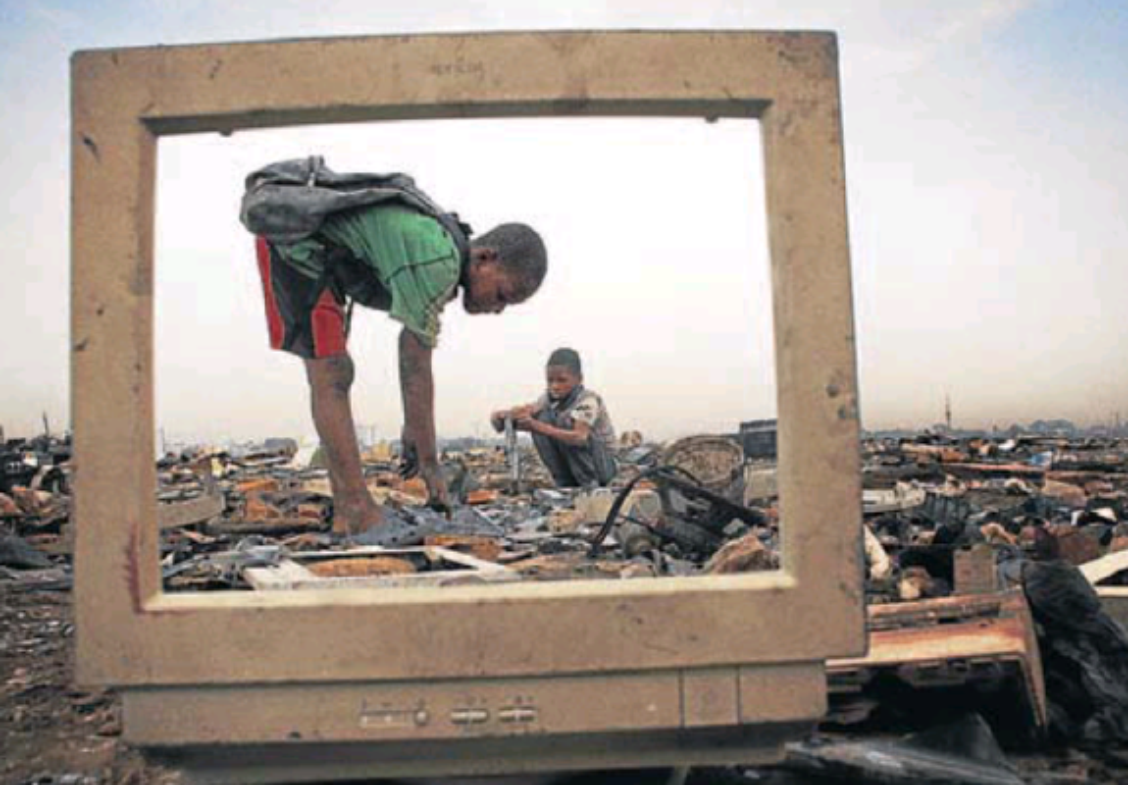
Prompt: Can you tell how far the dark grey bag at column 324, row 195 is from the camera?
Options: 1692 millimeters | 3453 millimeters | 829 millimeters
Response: 3453 millimeters

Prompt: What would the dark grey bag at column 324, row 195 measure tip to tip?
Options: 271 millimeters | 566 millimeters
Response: 566 millimeters

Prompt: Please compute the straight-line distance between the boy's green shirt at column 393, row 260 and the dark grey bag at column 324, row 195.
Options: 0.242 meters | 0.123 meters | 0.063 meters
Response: 0.242 meters

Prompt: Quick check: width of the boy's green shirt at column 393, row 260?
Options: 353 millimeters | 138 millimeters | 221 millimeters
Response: 353 millimeters

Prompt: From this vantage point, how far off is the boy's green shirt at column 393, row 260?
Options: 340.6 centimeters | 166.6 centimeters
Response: 340.6 centimeters

